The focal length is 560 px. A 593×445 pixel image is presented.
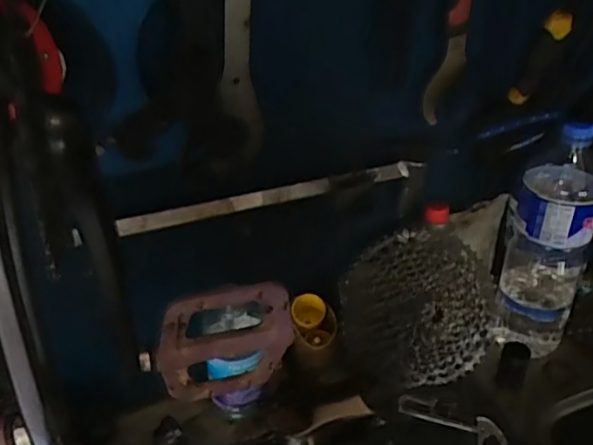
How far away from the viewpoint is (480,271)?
28.08 inches

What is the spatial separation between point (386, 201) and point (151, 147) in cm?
29.4

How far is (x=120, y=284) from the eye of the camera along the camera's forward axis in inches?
12.57

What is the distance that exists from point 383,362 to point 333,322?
0.252 feet

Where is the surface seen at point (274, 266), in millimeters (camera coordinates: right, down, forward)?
(-25, 50, 642)

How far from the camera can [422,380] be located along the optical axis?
69.3 centimetres

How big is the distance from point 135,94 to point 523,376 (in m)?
0.553

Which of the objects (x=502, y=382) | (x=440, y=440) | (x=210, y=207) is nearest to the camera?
(x=210, y=207)

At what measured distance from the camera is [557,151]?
0.657m

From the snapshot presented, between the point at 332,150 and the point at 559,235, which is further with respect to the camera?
the point at 332,150

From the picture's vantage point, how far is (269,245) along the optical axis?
24.74 inches

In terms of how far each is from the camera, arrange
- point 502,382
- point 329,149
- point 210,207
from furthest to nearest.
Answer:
1. point 329,149
2. point 502,382
3. point 210,207

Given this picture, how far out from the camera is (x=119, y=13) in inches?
18.37

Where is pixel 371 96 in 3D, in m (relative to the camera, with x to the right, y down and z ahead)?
(0.091, -0.154, 0.689)

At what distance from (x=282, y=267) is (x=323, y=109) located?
0.244 meters

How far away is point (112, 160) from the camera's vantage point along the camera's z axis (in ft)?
1.653

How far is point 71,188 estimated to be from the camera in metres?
0.272

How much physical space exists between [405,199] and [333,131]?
0.167m

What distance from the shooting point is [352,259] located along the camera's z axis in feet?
2.258

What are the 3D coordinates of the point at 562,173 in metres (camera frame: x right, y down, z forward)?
(0.323, -0.060, 0.684)

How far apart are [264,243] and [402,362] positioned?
228 mm

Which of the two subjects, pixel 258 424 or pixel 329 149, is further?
pixel 329 149
